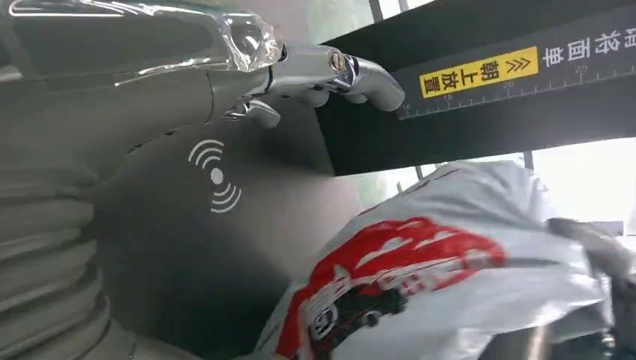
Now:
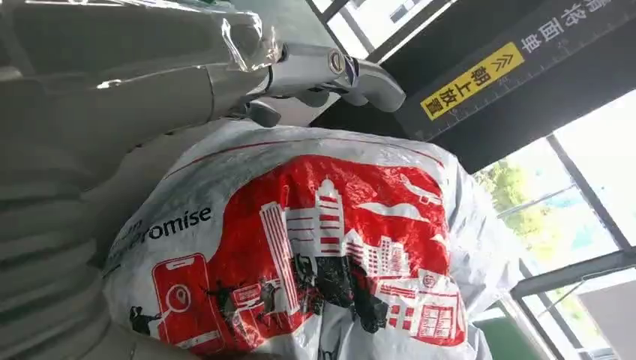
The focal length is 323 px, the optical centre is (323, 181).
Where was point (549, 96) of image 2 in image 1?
[542, 117]
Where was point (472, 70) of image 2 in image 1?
[484, 61]
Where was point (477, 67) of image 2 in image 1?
[490, 61]
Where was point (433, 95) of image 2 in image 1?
[435, 73]
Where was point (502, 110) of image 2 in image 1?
[494, 114]
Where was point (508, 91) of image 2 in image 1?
[508, 97]
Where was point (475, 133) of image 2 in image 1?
[460, 127]
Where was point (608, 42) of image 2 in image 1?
[621, 85]
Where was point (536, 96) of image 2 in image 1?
[531, 112]
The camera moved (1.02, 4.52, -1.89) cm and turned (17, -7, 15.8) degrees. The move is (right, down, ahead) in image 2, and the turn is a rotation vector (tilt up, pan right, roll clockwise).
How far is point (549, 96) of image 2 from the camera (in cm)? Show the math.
In image 1: (542, 117)
Lens distortion: small
With the camera's turn undone = (542, 117) rotated by (-17, 7, -15.8) degrees = (579, 146)
Shift in y = 146 - 96 = 50 px
Pixels from centre = 146 - 181 = -35 px
Depth = (focal length × move down - pixels from centre × move ahead) / shift = (323 × 4.52 - (-35) × (-1.89)) / 50 = (1459.96 - 66.15) / 50 = 1393.81 / 50 = 27.9 cm
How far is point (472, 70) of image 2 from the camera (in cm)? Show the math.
In image 1: (484, 61)
Lens distortion: small
With the camera's turn undone = (484, 61) rotated by (-17, 7, -15.8) degrees = (494, 114)
Shift in y = 114 - 70 = 44 px
Pixels from centre = 114 - 181 = -67 px
Depth = (focal length × move down - pixels from centre × move ahead) / shift = (323 × 4.52 - (-67) × (-1.89)) / 44 = (1459.96 - 126.63) / 44 = 1333.33 / 44 = 30.3 cm
